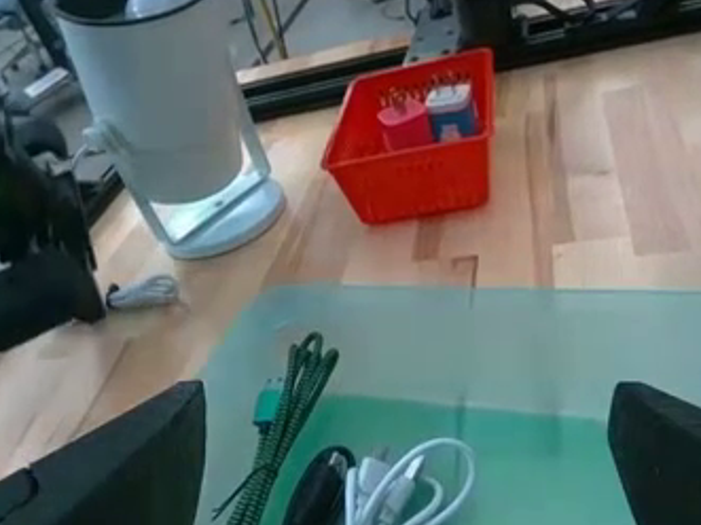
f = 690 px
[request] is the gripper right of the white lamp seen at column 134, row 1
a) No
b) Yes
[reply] b
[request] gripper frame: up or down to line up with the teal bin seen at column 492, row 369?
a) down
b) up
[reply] a
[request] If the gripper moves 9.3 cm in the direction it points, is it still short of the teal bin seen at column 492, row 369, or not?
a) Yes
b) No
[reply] a
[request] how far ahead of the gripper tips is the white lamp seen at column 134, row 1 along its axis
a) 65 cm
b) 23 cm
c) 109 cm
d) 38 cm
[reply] d
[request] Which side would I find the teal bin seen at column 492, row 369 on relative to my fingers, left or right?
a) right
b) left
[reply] a
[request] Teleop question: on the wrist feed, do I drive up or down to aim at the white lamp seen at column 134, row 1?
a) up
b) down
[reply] a
